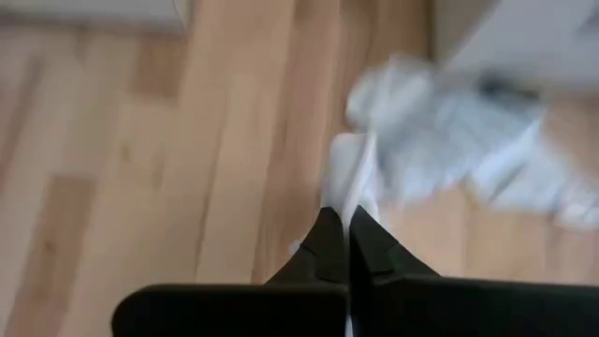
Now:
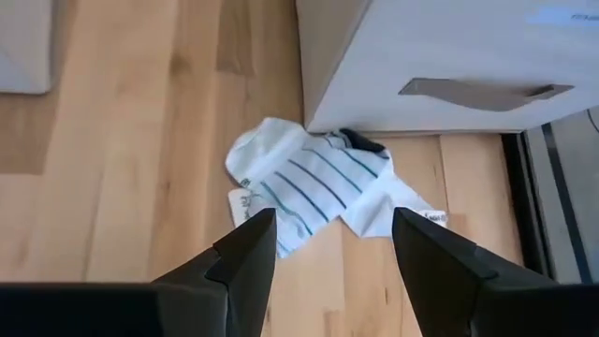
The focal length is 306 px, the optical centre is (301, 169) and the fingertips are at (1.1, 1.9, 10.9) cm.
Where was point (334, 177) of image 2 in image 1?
[465, 133]
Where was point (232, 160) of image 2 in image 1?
[354, 99]
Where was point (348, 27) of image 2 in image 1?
out of view
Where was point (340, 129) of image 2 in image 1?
[482, 75]
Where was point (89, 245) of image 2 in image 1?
[210, 186]
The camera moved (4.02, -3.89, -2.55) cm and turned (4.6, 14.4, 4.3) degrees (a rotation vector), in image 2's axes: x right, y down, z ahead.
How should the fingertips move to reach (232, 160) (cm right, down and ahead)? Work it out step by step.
Same point in image 1: (354, 99)
Lens distortion: small
Without the rotation = (354, 99) rotated by (-4.6, -14.4, -4.3) degrees = (272, 124)
Shift in x = 272 − 232 = 40 px
Pixels from centre = 272 − 301 = -29 px
Depth = (focal length × move right − pixels from centre × move ahead) / shift = (306 × 4.02 − (-29) × (-2.55)) / 40 = (1230.12 − 73.95) / 40 = 1156.17 / 40 = 28.9 cm
Right of the camera = (x − centre x) × depth / focal length = (232 − 301) × 28.9 / 306 = -6.5 cm
Down from the camera = (y − centre y) × depth / focal length = (160 − 169) × 28.9 / 306 = -0.8 cm
Offset = (right, down, depth) − fingertips = (-6.5, -0.8, 28.9) − (1.1, 1.9, 10.9) = (-7.6, -2.7, 18.0) cm
Between the fingers? no
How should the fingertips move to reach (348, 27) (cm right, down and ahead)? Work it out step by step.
Same point in image 1: out of view, so can't triangulate
Depth by eye ≈ 17.3 cm
Right of the camera = (x − centre x) × depth / focal length = (348 − 301) × 17.3 / 306 = 2.7 cm
Down from the camera = (y − centre y) × depth / focal length = (27 − 169) × 17.3 / 306 = -8.0 cm
Offset = (right, down, depth) − fingertips = (2.7, -8.0, 17.3) − (1.1, 1.9, 10.9) = (1.6, -9.9, 6.4) cm
Between the fingers? no
